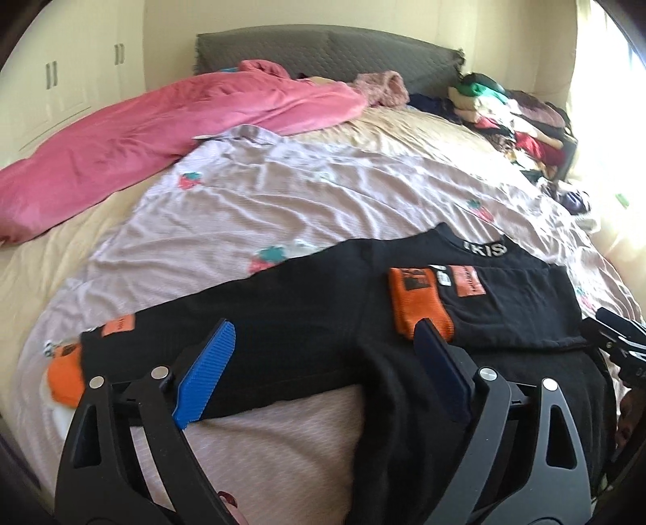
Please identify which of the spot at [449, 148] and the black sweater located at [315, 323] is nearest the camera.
The black sweater located at [315, 323]
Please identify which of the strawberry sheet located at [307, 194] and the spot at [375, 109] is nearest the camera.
The strawberry sheet located at [307, 194]
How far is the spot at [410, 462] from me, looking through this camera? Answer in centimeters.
12.5 cm
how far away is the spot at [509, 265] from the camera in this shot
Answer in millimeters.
301 mm
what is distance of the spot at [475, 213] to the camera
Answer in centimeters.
40.7 cm
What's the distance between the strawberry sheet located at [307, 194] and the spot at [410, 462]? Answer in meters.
0.369 m
